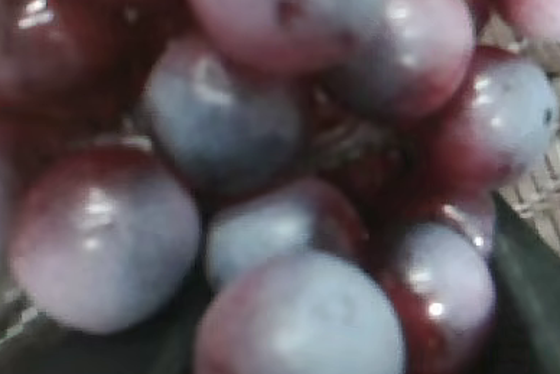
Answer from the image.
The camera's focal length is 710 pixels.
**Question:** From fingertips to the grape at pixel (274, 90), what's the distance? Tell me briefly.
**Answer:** The Euclidean distance from the gripper fingertips to the grape at pixel (274, 90) is 4.7 centimeters.

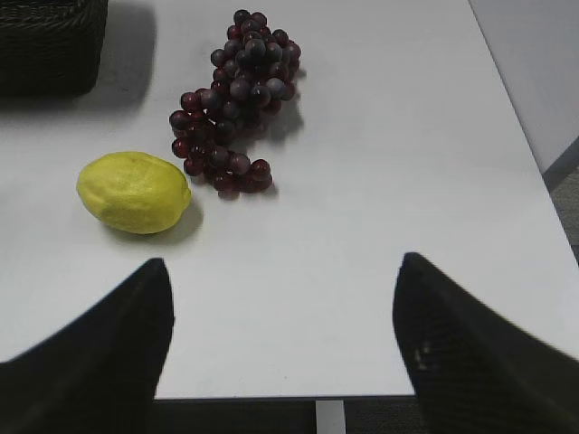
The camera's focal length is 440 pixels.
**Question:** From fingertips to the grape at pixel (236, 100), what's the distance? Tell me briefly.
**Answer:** The Euclidean distance from the gripper fingertips to the grape at pixel (236, 100) is 30.6 centimeters.

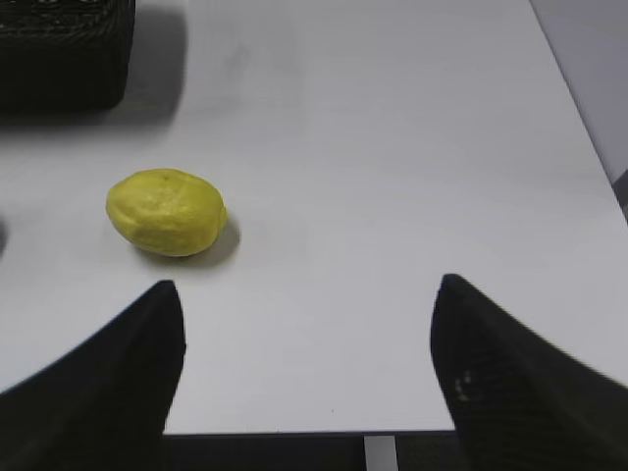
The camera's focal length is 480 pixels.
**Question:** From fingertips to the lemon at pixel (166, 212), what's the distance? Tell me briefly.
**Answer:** The Euclidean distance from the gripper fingertips to the lemon at pixel (166, 212) is 24.1 centimeters.

